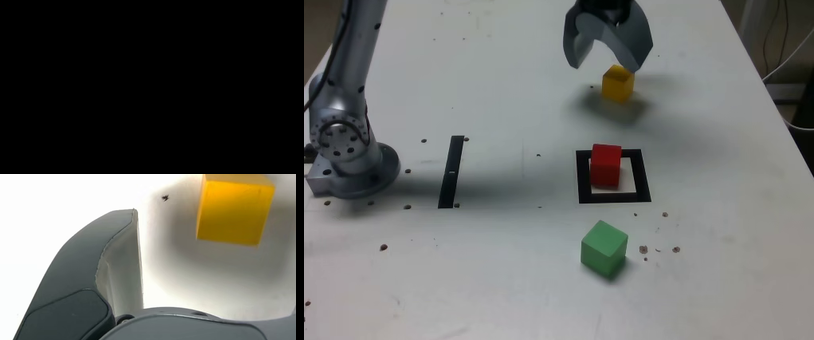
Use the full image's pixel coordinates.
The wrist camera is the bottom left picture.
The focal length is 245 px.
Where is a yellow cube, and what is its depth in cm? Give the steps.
Location: (235, 207)
Opposite edges: (200, 202), (269, 211)
Apparent size = √((269 − 200)² + (211 − 202)²) = 70 px
Physical size ≈ 4.1 cm
Depth = focal length × physical size ÷ apparent size = 245 × 4.1 ÷ 70 = 14.3 cm
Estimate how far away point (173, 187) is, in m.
0.191
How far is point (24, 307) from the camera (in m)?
0.295
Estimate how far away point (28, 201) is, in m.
0.227
